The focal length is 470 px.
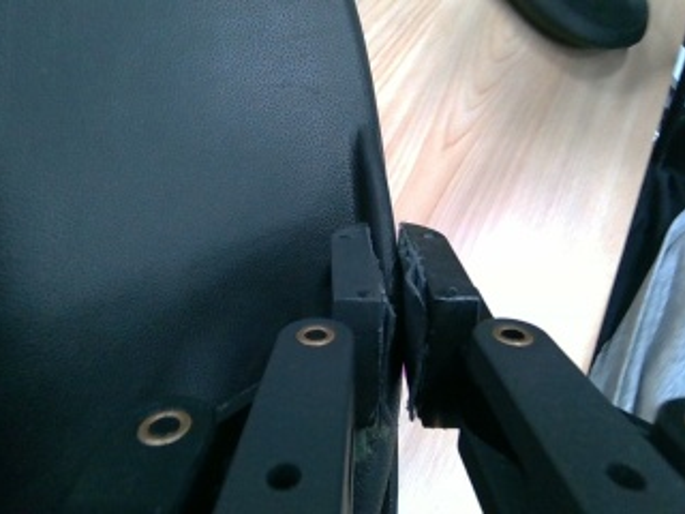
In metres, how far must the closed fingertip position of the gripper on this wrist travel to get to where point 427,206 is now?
0.13

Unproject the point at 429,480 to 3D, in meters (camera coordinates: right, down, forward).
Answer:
(0.038, 0.097, 0.201)

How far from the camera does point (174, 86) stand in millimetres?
130

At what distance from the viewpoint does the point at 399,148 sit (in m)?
0.24

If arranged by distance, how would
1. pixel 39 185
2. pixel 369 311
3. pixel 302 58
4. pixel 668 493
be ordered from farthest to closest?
pixel 302 58 > pixel 39 185 > pixel 369 311 > pixel 668 493

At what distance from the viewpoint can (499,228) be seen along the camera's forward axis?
0.25 metres

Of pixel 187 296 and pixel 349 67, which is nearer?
pixel 187 296

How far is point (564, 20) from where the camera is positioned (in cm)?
28.9

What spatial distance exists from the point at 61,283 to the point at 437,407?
9.3cm

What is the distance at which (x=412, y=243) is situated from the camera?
0.332 feet

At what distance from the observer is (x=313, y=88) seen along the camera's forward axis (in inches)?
5.57

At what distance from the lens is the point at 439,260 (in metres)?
0.09

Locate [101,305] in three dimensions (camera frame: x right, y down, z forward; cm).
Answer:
(-6.0, 1.2, 11.5)

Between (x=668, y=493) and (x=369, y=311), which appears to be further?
(x=369, y=311)

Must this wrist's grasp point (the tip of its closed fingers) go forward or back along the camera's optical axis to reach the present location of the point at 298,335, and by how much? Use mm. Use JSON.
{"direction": "back", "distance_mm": 37}

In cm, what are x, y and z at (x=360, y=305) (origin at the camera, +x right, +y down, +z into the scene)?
(0.3, 0.8, 8.0)

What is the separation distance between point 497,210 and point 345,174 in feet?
0.46

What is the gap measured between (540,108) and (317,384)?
0.28m

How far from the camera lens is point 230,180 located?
13.0 centimetres

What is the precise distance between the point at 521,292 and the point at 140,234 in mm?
193

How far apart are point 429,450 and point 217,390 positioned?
119 mm

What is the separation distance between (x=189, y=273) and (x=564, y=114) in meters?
0.26

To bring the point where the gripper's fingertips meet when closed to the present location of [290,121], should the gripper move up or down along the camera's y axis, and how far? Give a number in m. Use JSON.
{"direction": "up", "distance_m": 0.042}

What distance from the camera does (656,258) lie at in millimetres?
297

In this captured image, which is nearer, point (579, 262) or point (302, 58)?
point (302, 58)

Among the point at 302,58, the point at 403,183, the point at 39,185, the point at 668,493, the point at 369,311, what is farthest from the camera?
the point at 403,183

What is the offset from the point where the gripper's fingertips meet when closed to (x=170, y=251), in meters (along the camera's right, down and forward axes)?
(-0.054, -0.003, 0.010)
